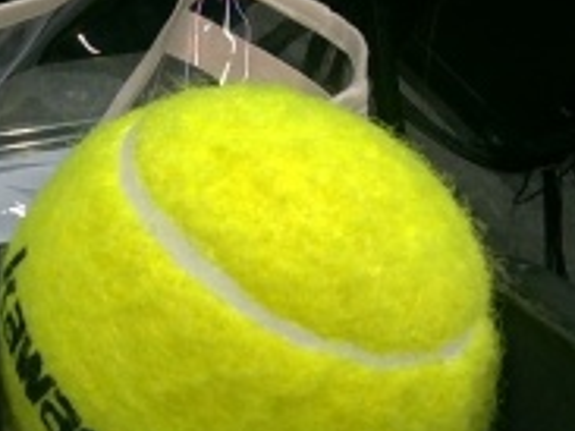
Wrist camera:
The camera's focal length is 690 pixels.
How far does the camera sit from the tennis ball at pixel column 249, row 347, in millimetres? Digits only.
66

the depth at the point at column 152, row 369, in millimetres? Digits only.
67

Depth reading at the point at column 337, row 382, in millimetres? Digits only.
68

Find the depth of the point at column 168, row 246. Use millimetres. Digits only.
68

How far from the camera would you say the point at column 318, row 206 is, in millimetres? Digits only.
74

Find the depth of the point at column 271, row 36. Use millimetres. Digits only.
360

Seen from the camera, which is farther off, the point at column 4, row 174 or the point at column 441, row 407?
point at column 4, row 174

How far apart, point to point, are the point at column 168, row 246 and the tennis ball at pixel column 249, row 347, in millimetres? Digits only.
13

